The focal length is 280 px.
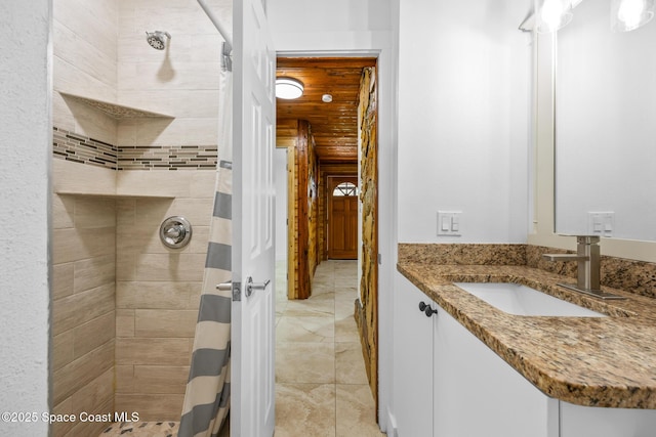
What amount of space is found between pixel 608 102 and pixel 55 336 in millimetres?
2414

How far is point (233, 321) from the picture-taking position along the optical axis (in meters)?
0.91

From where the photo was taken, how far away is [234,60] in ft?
2.91

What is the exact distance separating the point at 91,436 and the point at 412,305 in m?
1.80

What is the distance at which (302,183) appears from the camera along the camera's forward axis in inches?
153

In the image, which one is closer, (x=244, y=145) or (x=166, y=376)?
(x=244, y=145)

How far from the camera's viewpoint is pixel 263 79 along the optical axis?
127 centimetres

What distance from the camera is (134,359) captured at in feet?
5.25

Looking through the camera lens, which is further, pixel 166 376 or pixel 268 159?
pixel 166 376

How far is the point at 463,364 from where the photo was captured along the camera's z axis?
0.72 m

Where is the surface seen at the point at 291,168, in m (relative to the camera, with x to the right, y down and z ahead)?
(-0.50, -0.69, 3.92)

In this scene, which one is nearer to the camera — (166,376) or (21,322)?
(21,322)

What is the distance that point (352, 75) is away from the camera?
8.73ft

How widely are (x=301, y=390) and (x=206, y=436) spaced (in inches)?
27.7

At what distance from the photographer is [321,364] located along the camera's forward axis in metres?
2.21

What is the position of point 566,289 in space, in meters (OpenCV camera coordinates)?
(0.79, 0.23, 0.94)

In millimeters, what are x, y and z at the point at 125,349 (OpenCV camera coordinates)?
(-1143, 740, 1602)

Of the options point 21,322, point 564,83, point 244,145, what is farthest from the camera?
point 564,83

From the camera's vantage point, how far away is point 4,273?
414 millimetres

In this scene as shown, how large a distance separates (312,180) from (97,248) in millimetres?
3781

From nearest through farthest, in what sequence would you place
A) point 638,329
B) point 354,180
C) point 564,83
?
point 638,329
point 564,83
point 354,180

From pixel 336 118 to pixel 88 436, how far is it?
3812mm

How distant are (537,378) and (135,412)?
2013 millimetres
